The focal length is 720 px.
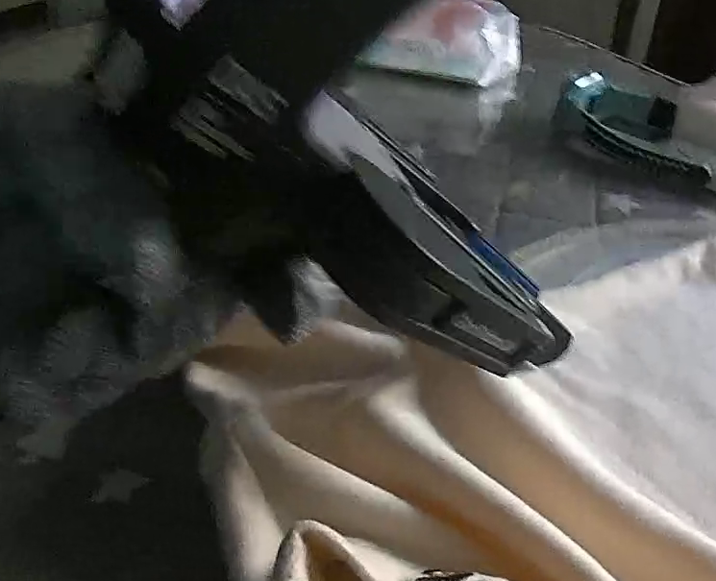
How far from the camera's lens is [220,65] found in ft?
0.522

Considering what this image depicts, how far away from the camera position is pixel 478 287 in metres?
0.181

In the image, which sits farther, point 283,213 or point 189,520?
point 189,520

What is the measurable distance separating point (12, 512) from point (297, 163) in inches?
6.07

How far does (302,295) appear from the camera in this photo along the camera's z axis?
0.215m

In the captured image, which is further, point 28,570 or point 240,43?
point 28,570

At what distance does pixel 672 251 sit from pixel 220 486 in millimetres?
264

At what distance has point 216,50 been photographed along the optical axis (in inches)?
6.20

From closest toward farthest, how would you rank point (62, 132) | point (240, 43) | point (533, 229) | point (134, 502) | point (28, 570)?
point (240, 43)
point (62, 132)
point (28, 570)
point (134, 502)
point (533, 229)

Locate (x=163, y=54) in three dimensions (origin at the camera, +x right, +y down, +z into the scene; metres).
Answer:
(-0.047, -0.057, 0.160)

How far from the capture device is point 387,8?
0.502 feet

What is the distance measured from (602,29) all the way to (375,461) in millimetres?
2648

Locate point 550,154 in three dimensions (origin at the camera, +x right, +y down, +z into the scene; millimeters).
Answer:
(125, -95, 468)

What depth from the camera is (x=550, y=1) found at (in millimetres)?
2508

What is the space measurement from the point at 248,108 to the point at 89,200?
46 millimetres

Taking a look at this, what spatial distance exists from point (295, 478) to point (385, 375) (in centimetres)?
5.7

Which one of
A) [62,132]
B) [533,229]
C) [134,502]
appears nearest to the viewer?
[62,132]

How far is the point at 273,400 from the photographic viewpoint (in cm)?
24.8

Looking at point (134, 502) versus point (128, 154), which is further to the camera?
point (134, 502)

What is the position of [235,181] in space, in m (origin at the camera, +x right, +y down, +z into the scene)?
(-0.031, -0.028, 0.178)

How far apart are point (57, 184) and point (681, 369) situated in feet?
0.825

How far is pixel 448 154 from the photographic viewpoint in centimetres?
45.7

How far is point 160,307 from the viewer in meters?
0.189
